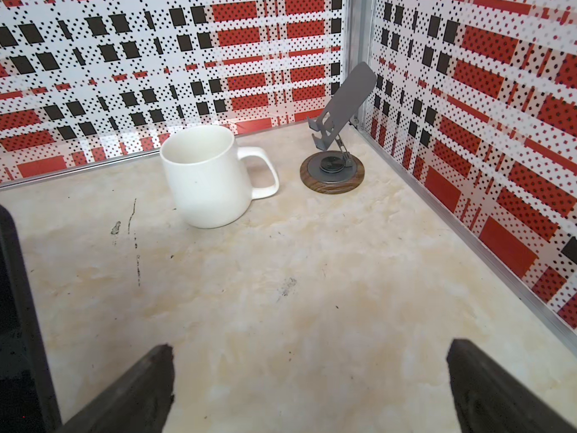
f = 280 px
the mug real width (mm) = 109
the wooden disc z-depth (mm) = 386
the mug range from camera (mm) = 311
